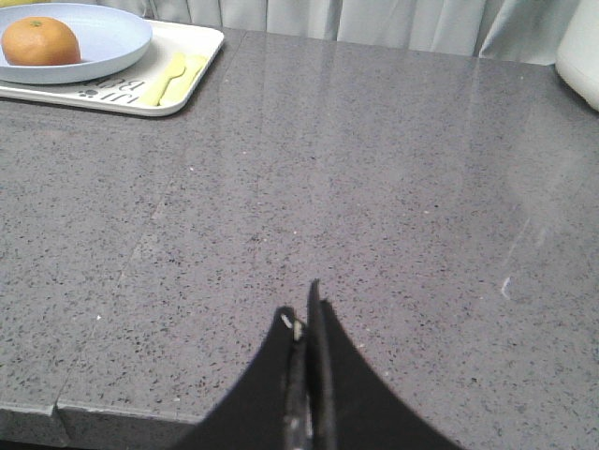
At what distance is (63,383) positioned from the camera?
25.2cm

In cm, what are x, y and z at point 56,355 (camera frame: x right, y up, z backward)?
(-13.6, -8.0, -26.5)

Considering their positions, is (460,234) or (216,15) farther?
(216,15)

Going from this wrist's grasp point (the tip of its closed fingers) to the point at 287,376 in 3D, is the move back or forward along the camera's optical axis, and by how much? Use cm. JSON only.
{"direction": "back", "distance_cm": 3.6}

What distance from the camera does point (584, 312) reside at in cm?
32.9

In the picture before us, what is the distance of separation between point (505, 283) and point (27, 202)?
1.211 ft

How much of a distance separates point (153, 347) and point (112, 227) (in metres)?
0.115

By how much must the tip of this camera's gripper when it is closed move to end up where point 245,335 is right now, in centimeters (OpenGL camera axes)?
(-3.5, -4.3, -17.0)

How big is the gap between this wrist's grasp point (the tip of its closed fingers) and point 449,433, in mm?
179

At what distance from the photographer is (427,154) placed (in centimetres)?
48.3

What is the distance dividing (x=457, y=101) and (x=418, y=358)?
1.349 feet

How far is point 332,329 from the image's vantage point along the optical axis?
0.098 metres

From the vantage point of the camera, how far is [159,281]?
1.029 ft

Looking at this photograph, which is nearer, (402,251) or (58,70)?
(402,251)

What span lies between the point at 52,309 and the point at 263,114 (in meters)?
0.307

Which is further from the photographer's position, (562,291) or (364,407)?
(562,291)

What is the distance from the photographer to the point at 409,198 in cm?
41.8

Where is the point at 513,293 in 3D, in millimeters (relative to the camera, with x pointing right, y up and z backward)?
(158, -58, -338)

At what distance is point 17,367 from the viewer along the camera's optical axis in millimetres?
257

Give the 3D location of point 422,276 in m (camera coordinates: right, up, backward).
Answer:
(0.093, -0.046, -0.342)

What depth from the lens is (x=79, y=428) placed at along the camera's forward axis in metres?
0.252

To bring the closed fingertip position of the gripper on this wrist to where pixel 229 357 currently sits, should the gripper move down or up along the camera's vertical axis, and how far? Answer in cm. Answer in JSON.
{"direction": "down", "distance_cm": 5.3}

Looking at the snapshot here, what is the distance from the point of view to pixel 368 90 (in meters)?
0.599

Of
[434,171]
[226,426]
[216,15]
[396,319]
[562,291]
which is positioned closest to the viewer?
[226,426]

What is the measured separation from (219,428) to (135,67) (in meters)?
0.579

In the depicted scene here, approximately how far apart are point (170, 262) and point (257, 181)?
121 millimetres

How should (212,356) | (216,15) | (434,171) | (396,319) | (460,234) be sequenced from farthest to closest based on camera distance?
1. (216,15)
2. (434,171)
3. (460,234)
4. (396,319)
5. (212,356)
